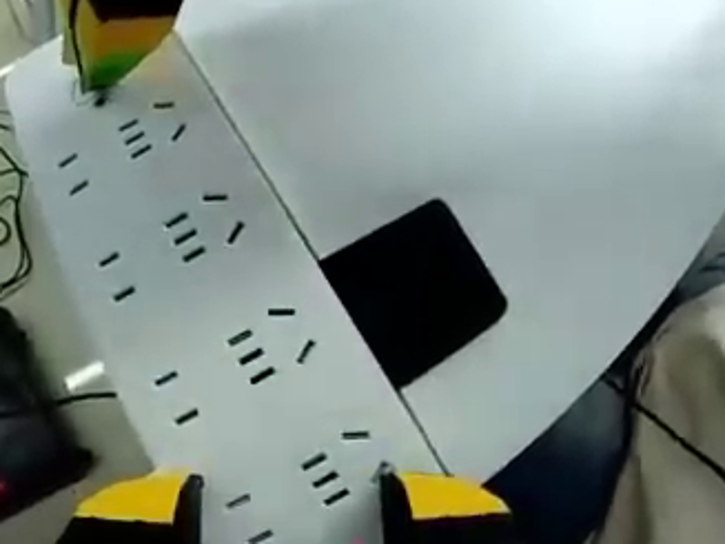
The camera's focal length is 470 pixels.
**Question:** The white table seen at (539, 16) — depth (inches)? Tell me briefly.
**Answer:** 9.1 inches or so.

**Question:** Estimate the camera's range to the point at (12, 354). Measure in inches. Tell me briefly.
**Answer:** 27.0 inches, roughly.

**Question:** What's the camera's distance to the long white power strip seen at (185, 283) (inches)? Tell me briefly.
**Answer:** Approximately 5.1 inches.

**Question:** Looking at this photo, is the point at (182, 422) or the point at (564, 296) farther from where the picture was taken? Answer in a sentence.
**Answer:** The point at (564, 296) is deeper.

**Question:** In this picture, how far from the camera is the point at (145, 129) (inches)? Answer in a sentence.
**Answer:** It's roughly 5.5 inches from the lens.

